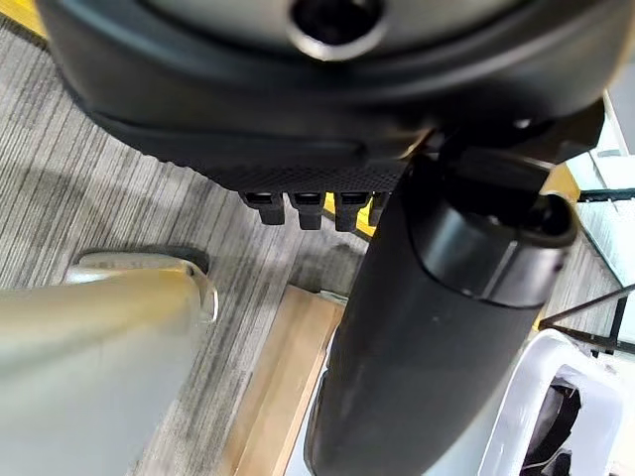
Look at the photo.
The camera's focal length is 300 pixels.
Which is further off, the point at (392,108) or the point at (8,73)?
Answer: The point at (8,73).
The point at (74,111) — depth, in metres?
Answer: 0.448 m.
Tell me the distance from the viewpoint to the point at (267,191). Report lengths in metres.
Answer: 0.115 m.
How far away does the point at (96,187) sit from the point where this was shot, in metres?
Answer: 0.468 m.
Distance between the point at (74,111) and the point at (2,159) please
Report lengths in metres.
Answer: 0.116 m.
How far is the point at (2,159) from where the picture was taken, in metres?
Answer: 0.412 m.
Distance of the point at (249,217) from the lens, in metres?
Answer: 0.577 m.
